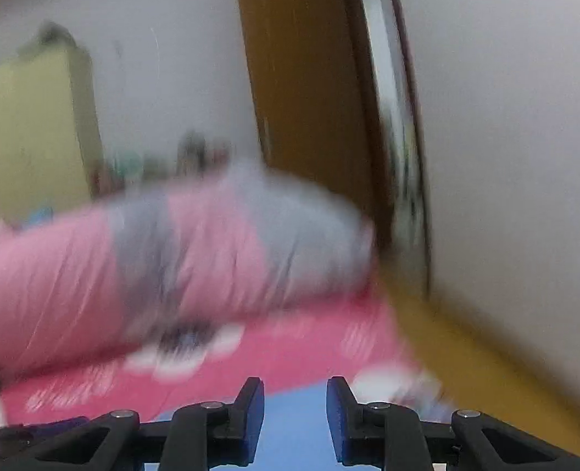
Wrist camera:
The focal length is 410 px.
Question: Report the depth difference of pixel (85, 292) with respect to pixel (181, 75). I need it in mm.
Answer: -1676 mm.

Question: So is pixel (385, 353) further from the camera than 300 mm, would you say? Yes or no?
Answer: Yes.

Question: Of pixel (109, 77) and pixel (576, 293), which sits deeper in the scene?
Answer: Pixel (109, 77).

